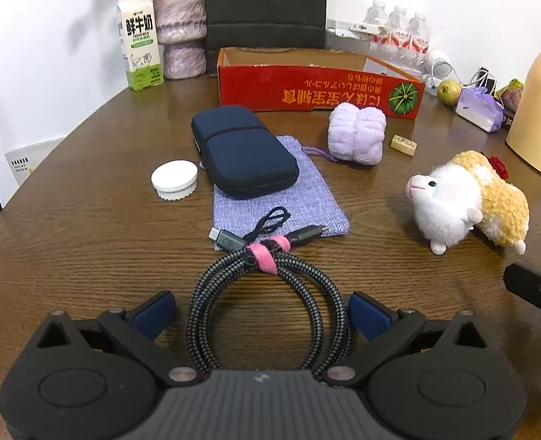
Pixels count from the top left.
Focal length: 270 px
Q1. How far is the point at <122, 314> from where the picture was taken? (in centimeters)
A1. It's roughly 9.2 cm from the lens.

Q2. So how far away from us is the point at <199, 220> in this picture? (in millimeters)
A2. Estimated at 204 mm.

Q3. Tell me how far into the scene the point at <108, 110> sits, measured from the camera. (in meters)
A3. Close to 0.420 m.

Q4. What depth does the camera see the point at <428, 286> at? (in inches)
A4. The depth is 6.4 in.

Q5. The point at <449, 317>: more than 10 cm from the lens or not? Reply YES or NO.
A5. YES.

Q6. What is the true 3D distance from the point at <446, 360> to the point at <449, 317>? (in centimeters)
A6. roughly 11.6 cm

